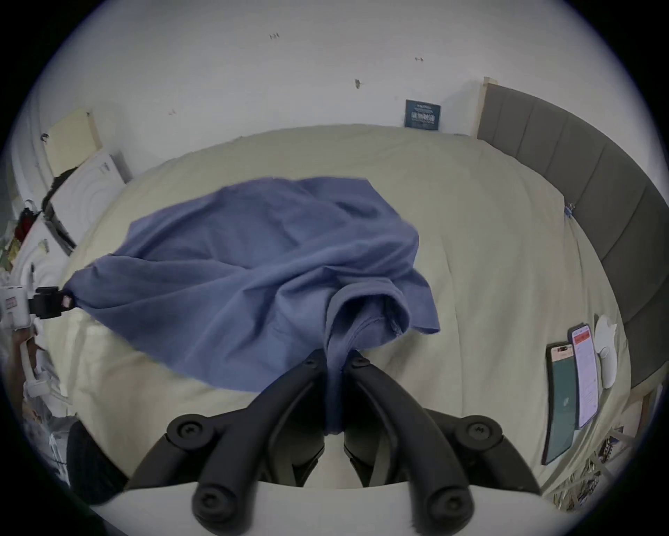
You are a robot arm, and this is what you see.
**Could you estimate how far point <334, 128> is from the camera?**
Approx. 0.638 meters.

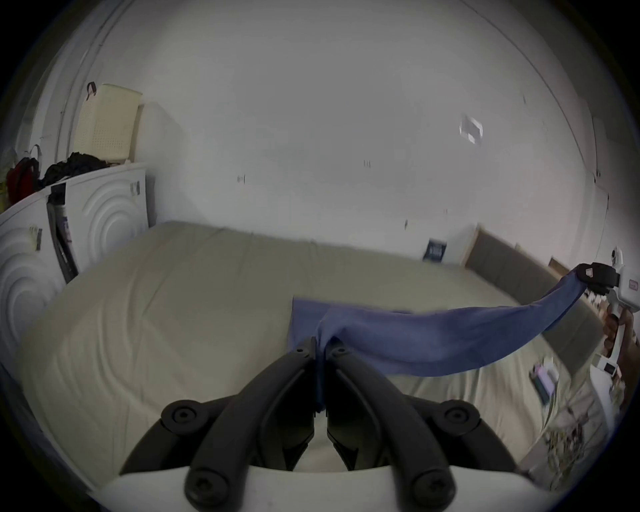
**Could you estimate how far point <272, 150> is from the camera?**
Approx. 0.864 meters.

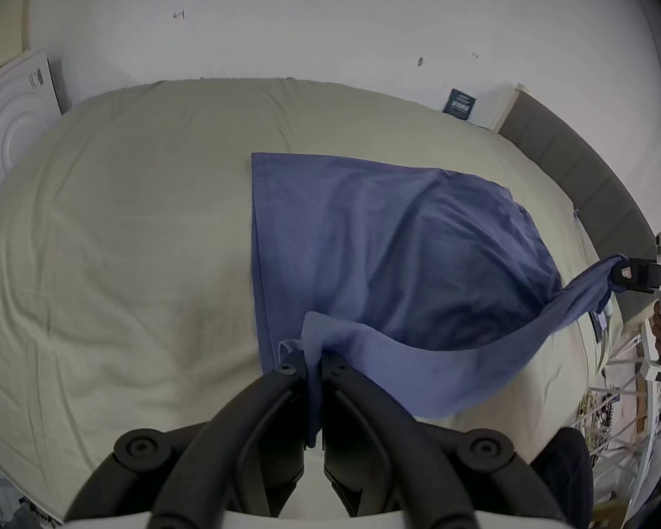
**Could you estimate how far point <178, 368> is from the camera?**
Approx. 0.170 meters.

